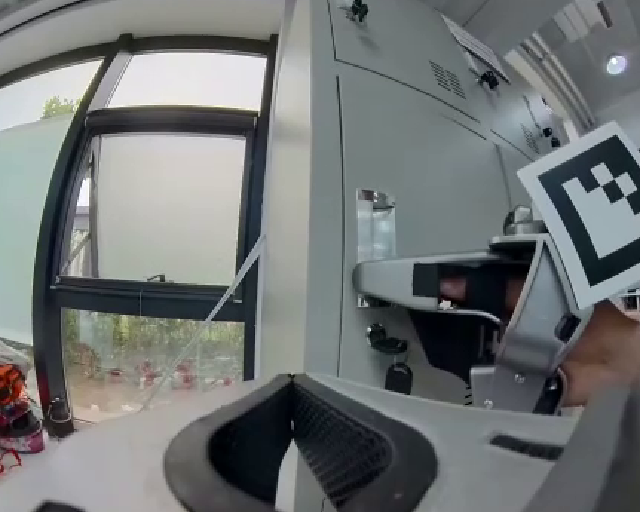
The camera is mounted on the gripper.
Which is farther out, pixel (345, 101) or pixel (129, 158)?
Pixel (129, 158).
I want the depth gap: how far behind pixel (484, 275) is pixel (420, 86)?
Around 15.9 cm.
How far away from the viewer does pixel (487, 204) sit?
Around 27.1 cm.
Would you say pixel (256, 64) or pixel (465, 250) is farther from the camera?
Pixel (256, 64).
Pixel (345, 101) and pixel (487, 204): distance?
Around 22.5 cm.
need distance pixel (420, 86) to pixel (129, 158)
Around 120.4 cm.
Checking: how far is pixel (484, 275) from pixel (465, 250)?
Around 15.5 cm.
